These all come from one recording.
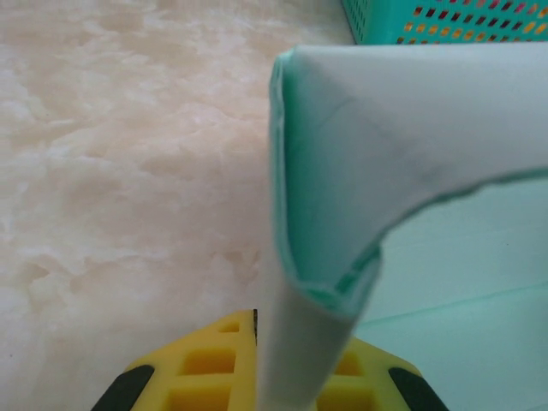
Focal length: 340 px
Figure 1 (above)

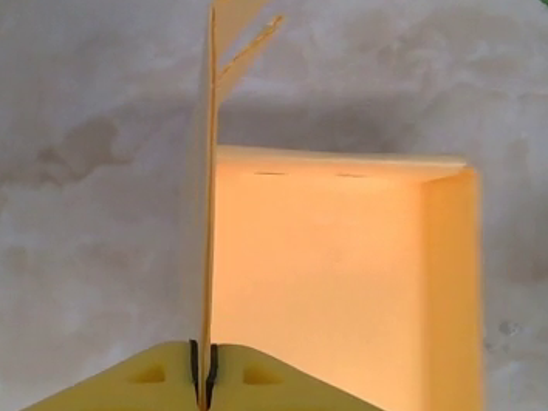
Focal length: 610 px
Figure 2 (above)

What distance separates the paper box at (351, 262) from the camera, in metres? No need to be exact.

0.27 m.

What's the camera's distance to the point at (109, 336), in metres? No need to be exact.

0.27 m.

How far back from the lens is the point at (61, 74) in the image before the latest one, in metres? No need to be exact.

0.25 m.

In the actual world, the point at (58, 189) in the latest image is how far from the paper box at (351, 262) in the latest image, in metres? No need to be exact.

0.14 m.

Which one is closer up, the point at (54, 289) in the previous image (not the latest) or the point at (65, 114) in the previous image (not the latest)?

The point at (54, 289) in the previous image (not the latest).

